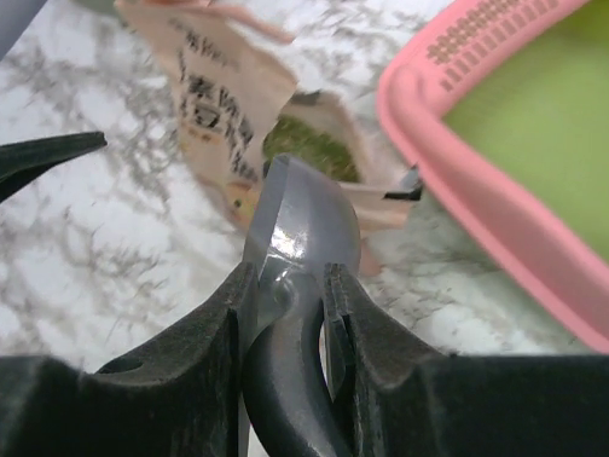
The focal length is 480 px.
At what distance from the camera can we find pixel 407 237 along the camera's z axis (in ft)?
1.63

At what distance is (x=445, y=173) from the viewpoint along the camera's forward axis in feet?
1.34

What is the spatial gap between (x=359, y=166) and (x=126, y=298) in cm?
33.5

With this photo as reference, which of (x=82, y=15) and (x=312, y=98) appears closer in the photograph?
(x=312, y=98)

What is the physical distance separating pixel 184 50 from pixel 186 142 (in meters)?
0.09

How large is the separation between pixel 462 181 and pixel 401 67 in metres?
0.13

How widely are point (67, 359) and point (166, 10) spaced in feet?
1.35

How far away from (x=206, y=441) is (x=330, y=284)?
6.1 cm

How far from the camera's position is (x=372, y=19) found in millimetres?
572

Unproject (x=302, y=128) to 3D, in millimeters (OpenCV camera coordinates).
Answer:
(-2, -97, 458)

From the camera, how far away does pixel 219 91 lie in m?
0.35

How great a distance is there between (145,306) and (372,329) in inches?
19.31

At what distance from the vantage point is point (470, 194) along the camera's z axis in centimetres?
39.2

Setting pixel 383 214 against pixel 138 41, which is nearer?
pixel 383 214

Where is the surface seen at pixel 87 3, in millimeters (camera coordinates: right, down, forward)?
(-260, -270, 561)

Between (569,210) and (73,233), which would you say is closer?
(569,210)

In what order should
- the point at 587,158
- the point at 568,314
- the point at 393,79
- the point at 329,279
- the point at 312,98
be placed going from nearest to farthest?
the point at 329,279
the point at 312,98
the point at 568,314
the point at 393,79
the point at 587,158

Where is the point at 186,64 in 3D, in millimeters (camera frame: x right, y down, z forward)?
(-89, -123, 355)

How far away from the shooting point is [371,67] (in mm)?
556

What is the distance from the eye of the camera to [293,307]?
0.14 metres

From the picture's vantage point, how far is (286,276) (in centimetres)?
16.4

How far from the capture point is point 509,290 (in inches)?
18.29

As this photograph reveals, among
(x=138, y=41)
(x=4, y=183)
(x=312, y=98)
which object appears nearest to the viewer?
(x=4, y=183)
